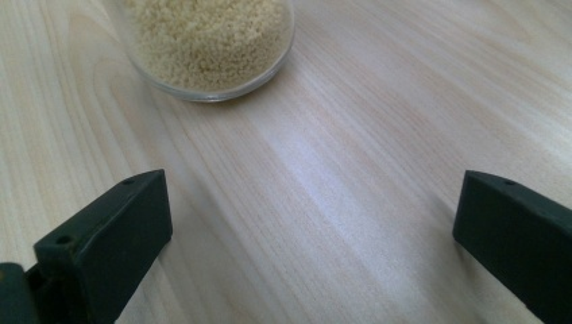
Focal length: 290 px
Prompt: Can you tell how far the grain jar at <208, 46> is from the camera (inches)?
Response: 5.2 inches

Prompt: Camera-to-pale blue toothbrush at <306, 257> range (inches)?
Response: not in this picture

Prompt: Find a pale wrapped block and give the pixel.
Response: pale wrapped block not visible

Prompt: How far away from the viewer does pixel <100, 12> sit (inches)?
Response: 7.6 inches

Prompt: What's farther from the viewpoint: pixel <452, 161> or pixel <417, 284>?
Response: pixel <452, 161>

